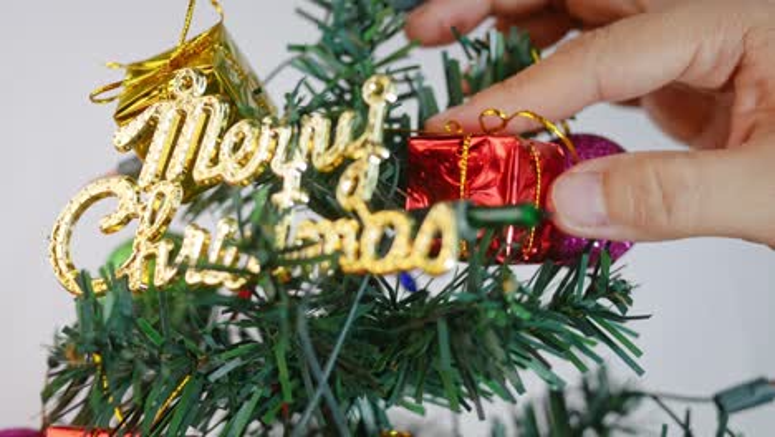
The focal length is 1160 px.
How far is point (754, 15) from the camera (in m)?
0.28
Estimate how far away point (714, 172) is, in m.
0.24
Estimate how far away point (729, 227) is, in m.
0.25
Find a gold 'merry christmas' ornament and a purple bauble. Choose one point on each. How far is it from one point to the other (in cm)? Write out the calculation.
Gold 'merry christmas' ornament: pixel (242, 164), depth ≈ 24.0 cm
Purple bauble: pixel (578, 244), depth ≈ 26.1 cm
Offset in the image plane ≈ 7.5 cm
Depth offset = 26.1 - 24.0 = 2.1 cm
Straight-line distance = √(offset in the image plane² + depth offset²) = √(7.5² + 2.1²) = 7.8 cm
